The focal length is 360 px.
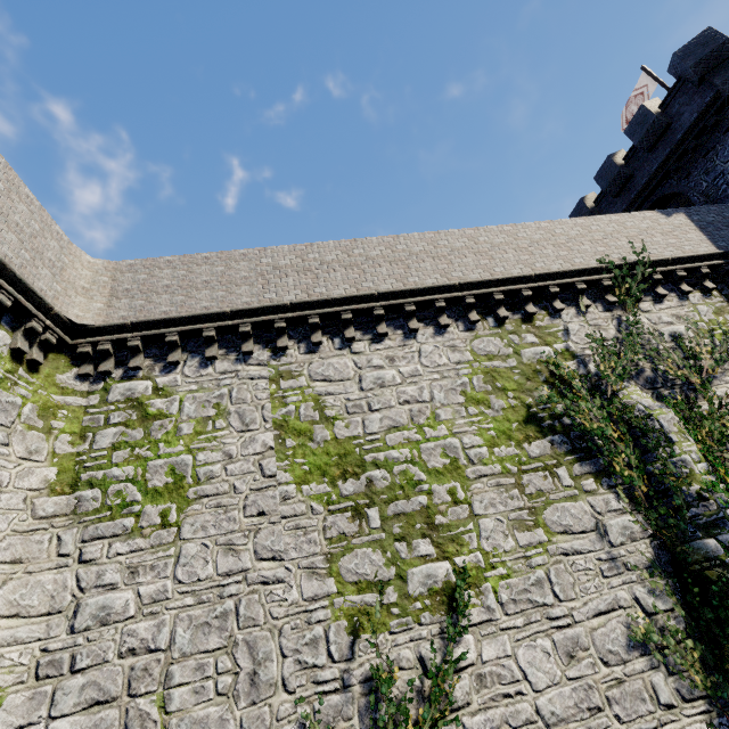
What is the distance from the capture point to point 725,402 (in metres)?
10.2

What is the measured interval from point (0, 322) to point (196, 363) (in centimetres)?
414

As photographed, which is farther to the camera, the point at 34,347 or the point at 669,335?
the point at 669,335

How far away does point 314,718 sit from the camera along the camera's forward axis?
22.3 ft

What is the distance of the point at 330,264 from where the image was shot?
466 inches

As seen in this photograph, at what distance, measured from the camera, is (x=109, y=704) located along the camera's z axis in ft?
22.0

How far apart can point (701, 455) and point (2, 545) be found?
633 inches

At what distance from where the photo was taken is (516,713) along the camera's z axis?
7000 mm

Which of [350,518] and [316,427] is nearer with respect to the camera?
[350,518]

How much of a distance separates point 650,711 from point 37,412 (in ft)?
48.2

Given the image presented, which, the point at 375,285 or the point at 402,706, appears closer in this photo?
the point at 402,706

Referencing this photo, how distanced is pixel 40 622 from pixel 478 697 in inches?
344

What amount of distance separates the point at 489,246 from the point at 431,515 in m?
9.14

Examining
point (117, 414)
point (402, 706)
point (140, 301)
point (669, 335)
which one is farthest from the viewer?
point (669, 335)

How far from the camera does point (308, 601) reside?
7.68m

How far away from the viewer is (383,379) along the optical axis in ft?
34.2

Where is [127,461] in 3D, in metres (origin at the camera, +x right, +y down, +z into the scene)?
(-5.77, 2.37, 8.86)

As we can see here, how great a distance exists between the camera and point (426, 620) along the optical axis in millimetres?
7648

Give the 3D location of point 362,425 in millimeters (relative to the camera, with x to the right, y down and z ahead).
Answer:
(-45, 1622, 9703)

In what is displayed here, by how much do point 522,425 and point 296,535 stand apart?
650cm

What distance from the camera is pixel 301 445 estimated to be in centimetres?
932

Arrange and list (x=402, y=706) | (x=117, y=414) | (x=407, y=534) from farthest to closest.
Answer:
(x=117, y=414) → (x=407, y=534) → (x=402, y=706)

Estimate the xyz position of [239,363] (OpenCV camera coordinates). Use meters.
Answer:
(-3.56, -0.02, 10.39)
